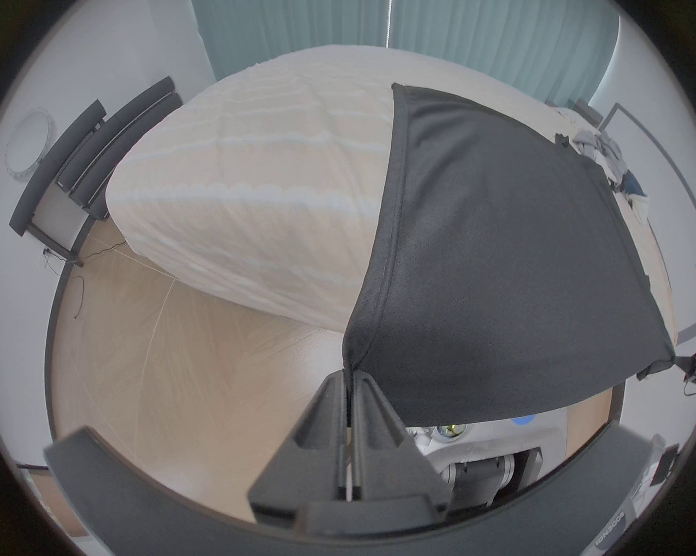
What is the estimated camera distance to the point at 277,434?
1.295ft

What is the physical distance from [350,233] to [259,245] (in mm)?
85

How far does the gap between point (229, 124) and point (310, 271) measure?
22.8cm

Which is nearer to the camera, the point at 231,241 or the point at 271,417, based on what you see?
the point at 231,241

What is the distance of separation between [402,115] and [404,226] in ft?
0.515

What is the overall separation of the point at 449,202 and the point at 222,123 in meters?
0.298

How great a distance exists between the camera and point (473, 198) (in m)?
0.139

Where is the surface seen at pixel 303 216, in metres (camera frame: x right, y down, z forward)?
(-0.033, -0.047, 0.138)

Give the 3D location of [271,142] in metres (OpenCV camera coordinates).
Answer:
(-0.076, -0.135, 0.157)

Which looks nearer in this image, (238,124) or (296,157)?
(296,157)

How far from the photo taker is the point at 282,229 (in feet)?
0.477

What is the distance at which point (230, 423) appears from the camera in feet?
1.292

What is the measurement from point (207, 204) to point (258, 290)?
0.483ft

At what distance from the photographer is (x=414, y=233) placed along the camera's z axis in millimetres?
132

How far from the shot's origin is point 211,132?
176 millimetres

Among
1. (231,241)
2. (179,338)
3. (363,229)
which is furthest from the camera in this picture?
(179,338)

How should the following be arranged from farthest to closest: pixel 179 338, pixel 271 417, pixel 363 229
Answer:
pixel 179 338, pixel 271 417, pixel 363 229

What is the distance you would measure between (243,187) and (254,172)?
0.017 m

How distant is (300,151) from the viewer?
0.150 meters

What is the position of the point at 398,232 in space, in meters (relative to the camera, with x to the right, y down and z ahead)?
(0.035, -0.032, 0.129)

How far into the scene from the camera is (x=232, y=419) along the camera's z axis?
40.0 centimetres

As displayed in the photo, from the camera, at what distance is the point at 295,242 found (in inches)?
5.95

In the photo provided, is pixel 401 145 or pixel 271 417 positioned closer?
pixel 401 145
